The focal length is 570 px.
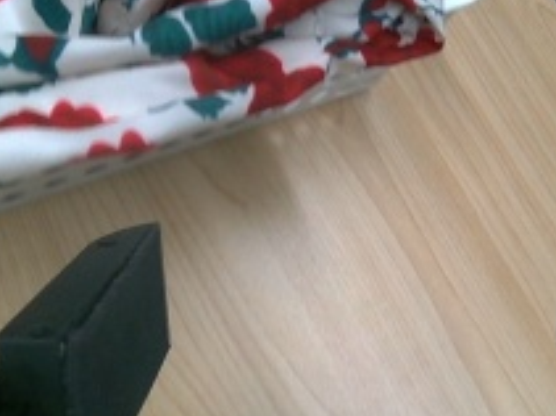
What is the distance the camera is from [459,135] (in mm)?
283

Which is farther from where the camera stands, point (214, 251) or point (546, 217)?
point (546, 217)

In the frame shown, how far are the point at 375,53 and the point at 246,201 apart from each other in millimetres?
86

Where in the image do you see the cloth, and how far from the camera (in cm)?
(19,19), 20.1 cm

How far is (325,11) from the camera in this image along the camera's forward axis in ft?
0.58

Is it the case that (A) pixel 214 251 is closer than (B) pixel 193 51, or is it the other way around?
(B) pixel 193 51

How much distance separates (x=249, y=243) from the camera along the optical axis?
0.758ft

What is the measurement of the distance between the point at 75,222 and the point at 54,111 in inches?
3.26

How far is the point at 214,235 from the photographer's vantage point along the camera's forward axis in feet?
0.75

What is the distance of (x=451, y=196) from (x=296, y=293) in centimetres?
9.4

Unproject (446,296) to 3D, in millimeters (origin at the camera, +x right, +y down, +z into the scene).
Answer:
(74, 39, 248)

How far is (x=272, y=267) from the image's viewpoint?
230 millimetres

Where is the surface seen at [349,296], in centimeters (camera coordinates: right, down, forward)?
(3.0, 3.6, 23.5)

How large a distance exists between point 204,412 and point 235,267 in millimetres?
55

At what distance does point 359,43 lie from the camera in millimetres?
178

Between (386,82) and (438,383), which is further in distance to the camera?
(386,82)

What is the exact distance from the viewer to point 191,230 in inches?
8.92

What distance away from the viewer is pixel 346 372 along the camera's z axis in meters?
0.22
